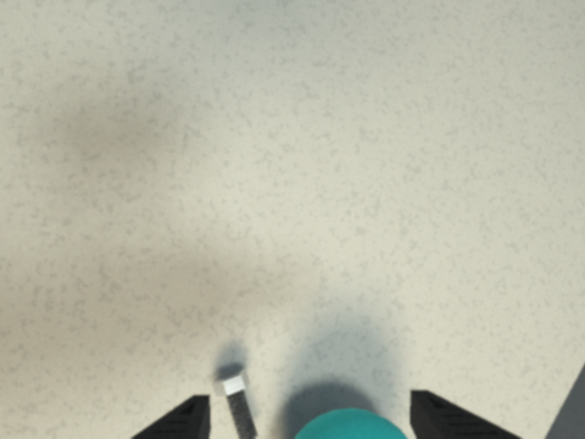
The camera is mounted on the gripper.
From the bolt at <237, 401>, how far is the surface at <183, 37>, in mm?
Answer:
Close to 198 millimeters.
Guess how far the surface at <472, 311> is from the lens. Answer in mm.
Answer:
305 millimeters from the camera.
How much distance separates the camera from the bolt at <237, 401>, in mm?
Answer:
Depth: 244 millimeters.
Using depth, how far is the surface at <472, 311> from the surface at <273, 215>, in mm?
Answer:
I'd say 133 millimeters.
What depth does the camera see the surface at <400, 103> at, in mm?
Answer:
About 318 millimeters from the camera.
